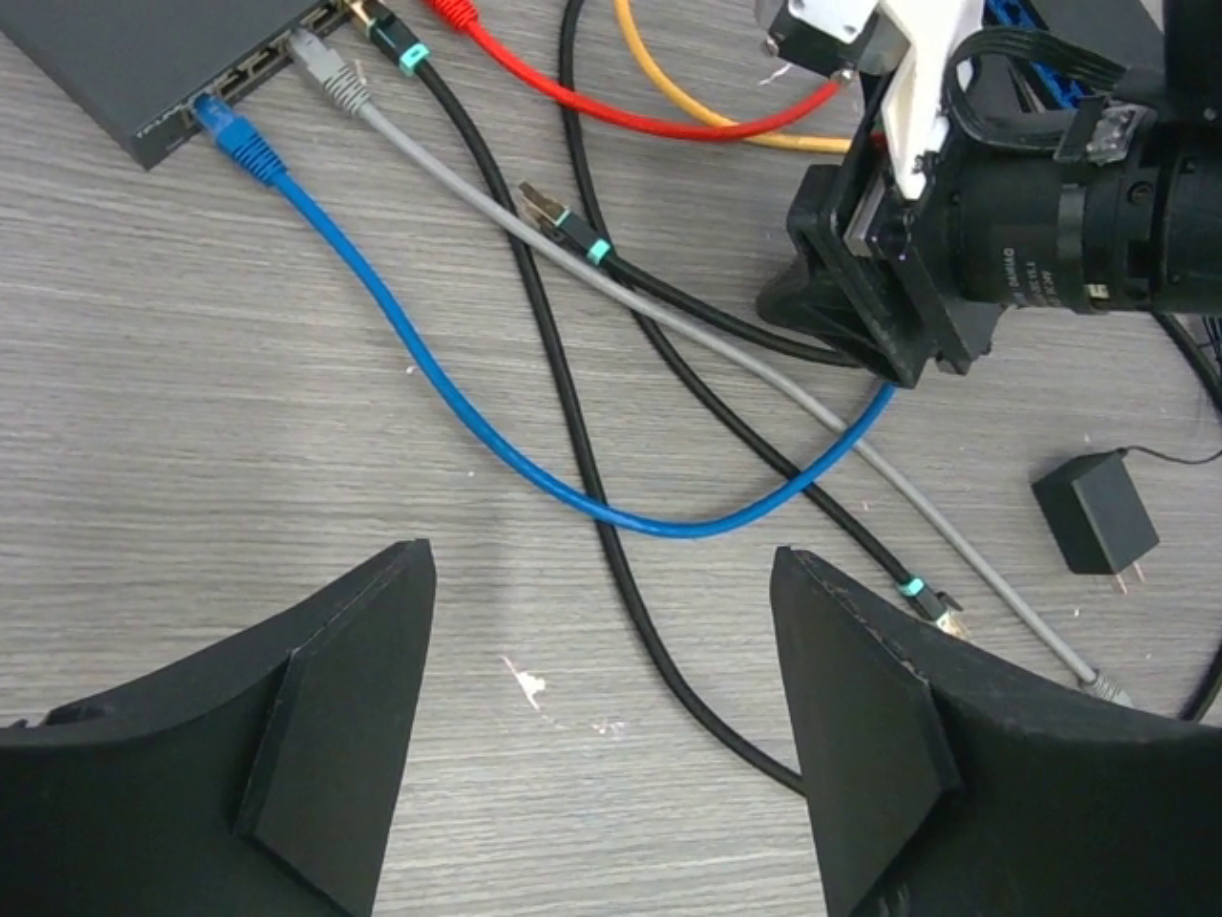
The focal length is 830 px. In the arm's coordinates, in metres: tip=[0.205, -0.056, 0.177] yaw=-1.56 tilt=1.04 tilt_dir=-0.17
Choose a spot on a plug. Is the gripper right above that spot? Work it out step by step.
Plug: at (1089, 501)
Spot straight below the gripper: (466, 569)
Gap right in the image: about 0.277 m
Gap up in the image: about 0.031 m
Image right, in the arm's axes = (cos(yaw), sin(yaw)) = (cos(-1.56), sin(-1.56)) = (0.011, -1.000)
Image up, in the arm's axes = (-sin(yaw), cos(yaw)) = (1.000, 0.011)
Move = gap right * image right + gap up * image up = 0.277 * (0.011, -1.000) + 0.031 * (1.000, 0.011) = (0.034, -0.277) m
Goal = tip + move = (0.205, -0.056) + (0.034, -0.277) = (0.239, -0.333) m
Distance to move = sqrt(0.034^2 + (-0.277)^2) = 0.279 m
Lined up (within 0.02 m)? 0.279 >= 0.02, so no
